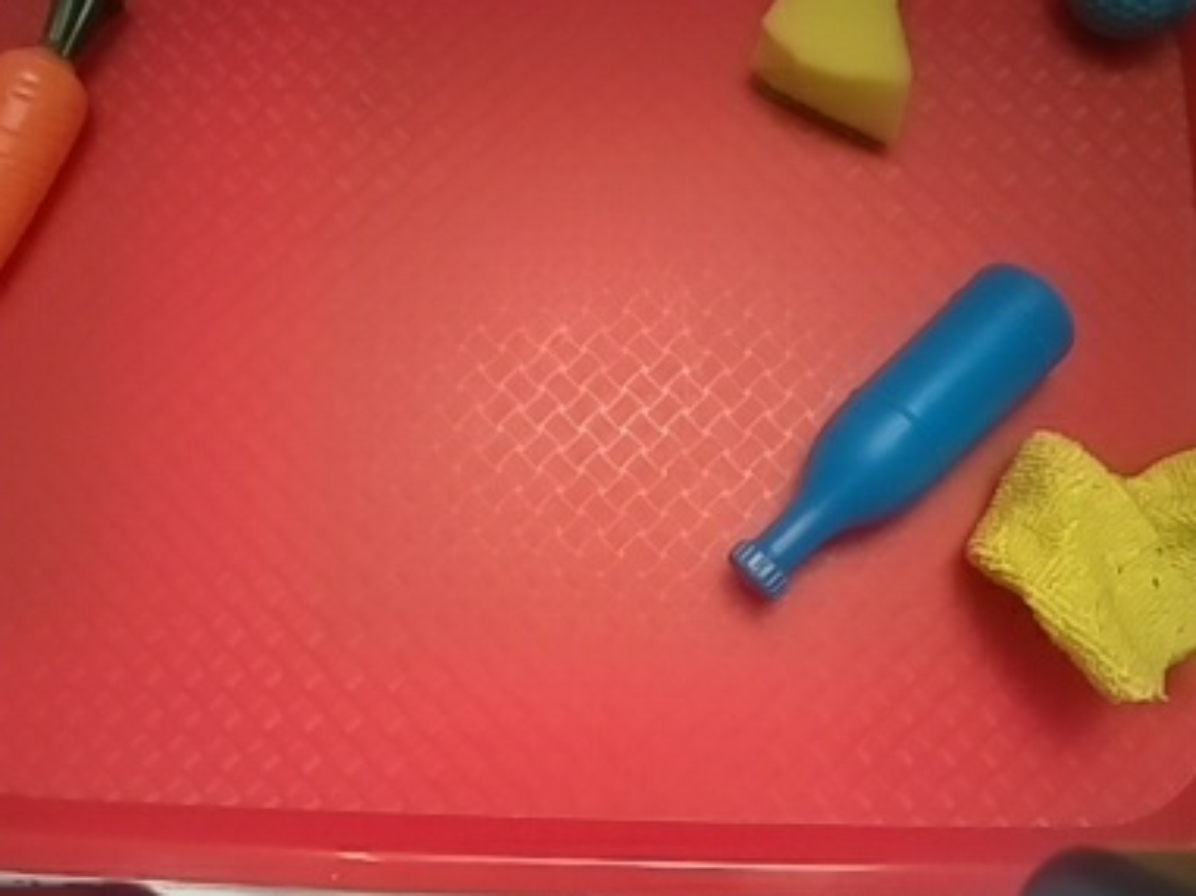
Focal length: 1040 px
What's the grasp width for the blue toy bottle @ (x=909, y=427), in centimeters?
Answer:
3.2 centimeters
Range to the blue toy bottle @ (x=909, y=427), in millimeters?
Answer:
272 millimeters
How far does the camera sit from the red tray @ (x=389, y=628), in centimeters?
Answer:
30.6 centimeters
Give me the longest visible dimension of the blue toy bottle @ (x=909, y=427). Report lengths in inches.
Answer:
4.5 inches
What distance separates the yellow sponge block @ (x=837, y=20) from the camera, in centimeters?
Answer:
29.1 centimeters
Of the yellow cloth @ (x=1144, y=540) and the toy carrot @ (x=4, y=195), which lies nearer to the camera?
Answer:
the yellow cloth
